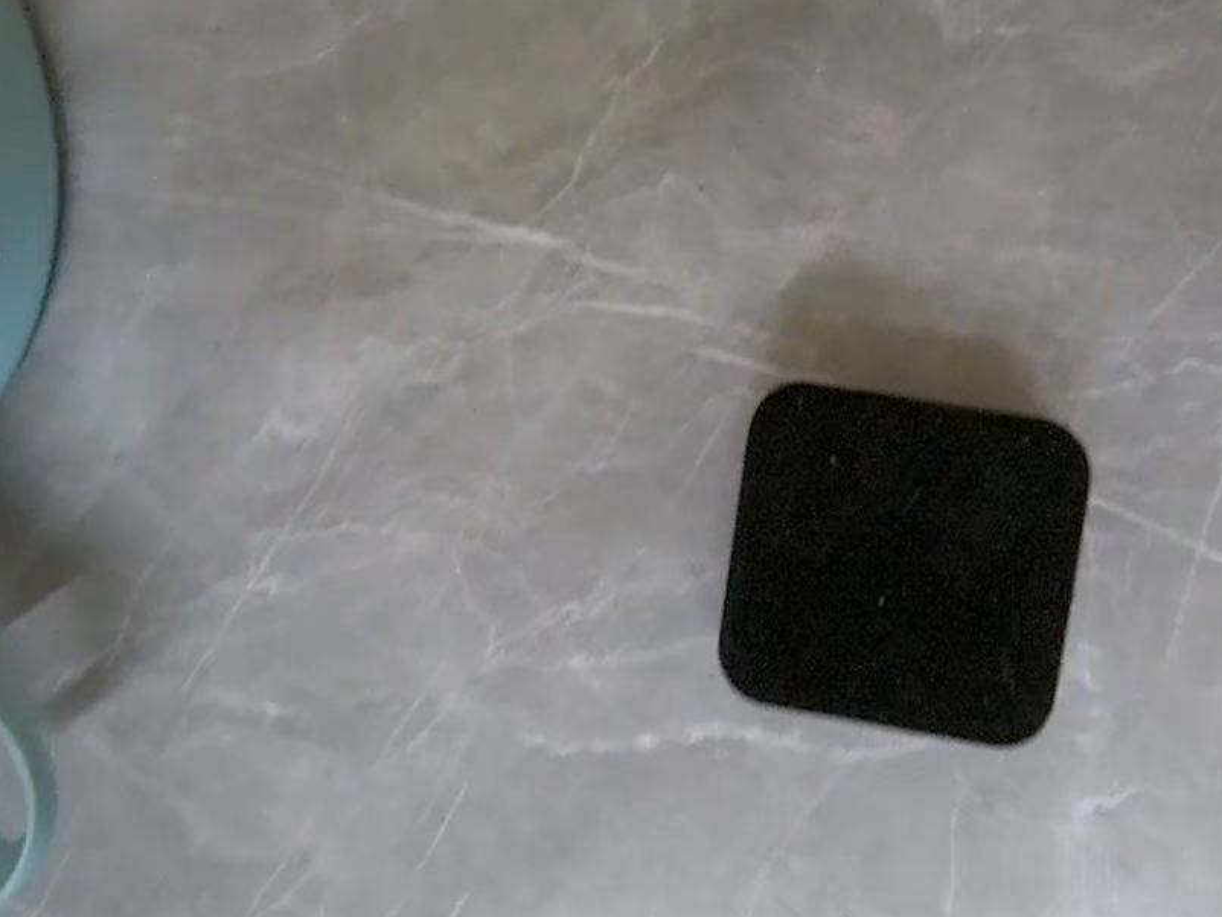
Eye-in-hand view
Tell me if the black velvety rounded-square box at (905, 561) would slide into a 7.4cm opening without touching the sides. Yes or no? yes
